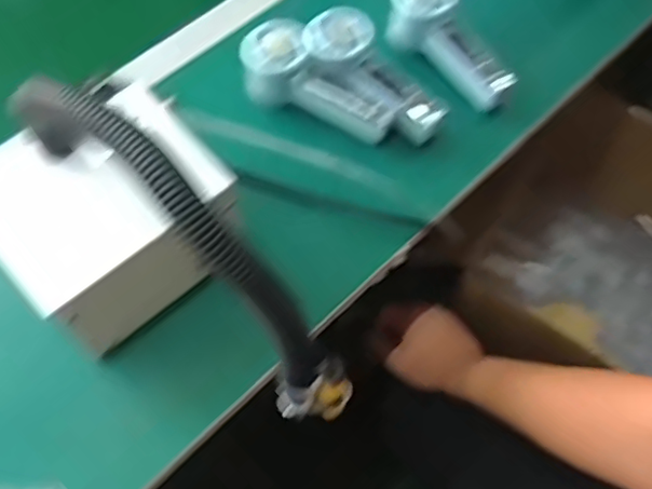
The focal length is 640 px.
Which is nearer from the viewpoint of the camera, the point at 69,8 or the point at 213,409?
the point at 213,409

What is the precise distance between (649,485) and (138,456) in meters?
0.428

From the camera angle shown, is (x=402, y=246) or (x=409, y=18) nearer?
(x=402, y=246)

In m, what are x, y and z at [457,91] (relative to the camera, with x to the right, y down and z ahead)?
(0.135, -0.157, 0.665)

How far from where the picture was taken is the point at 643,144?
0.889 metres

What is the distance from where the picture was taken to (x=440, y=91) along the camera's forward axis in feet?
2.201

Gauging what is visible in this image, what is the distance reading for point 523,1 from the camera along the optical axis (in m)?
0.826

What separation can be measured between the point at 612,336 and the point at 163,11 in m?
0.915

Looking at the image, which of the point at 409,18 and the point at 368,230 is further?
the point at 409,18

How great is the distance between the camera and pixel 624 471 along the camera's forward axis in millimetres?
513

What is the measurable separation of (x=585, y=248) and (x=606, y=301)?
0.095m

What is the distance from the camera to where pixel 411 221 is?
0.580 metres

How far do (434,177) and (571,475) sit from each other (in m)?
0.310

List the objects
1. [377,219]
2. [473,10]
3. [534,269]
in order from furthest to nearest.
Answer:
[534,269] → [473,10] → [377,219]

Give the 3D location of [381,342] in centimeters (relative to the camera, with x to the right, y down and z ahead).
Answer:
(6.3, 11.2, 72.9)

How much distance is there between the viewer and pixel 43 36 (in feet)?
3.441

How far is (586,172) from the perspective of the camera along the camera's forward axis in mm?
966

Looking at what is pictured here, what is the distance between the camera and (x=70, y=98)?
373 mm

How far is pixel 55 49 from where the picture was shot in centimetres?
107.7

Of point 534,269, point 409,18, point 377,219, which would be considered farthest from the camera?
point 534,269

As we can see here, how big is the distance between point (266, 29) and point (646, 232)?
0.712 metres

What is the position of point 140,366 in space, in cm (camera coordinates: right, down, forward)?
(-16.7, 11.0, 58.1)

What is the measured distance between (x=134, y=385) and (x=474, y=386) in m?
0.336
